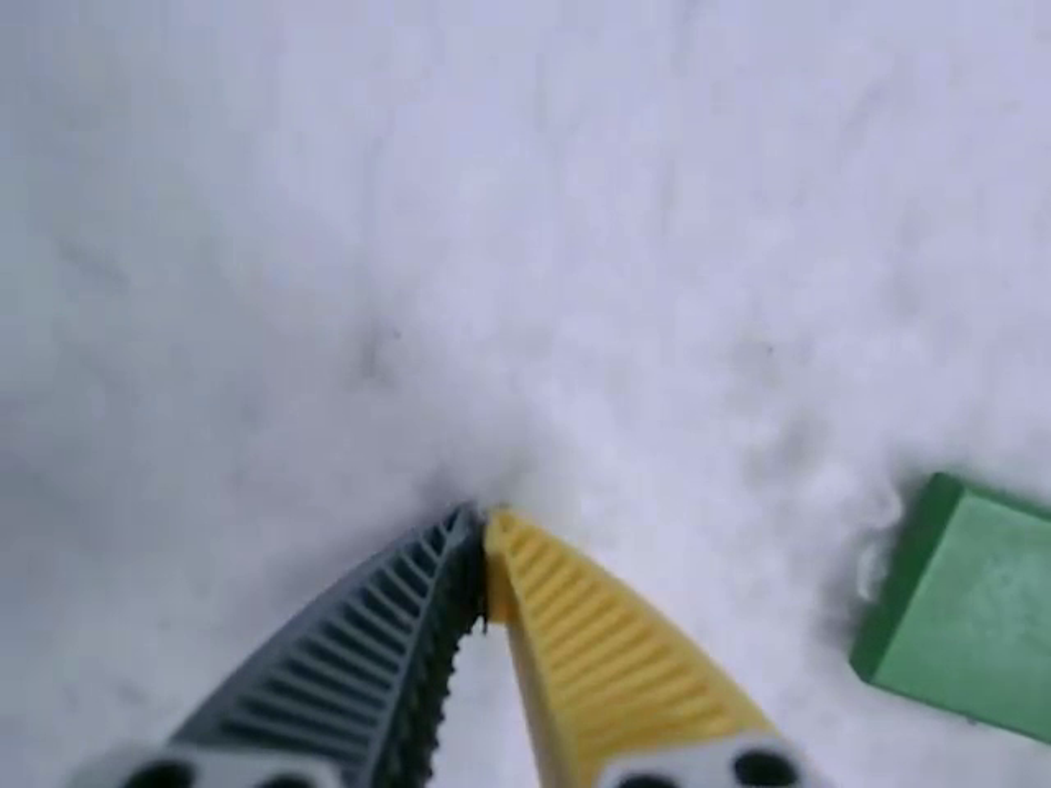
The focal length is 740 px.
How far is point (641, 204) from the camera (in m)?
0.112
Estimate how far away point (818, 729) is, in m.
0.130
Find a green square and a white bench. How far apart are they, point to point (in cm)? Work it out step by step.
Green square: at (961, 609), depth ≈ 11.4 cm
White bench: at (495, 197), depth ≈ 11.3 cm
Gap across the image ≈ 9.5 cm
Depth gap = 11.4 - 11.3 = 0.1 cm
Straight-line distance = √(gap across the image² + depth gap²) = √(9.5² + 0.1²) = 9.5 cm
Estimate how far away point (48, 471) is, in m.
0.124
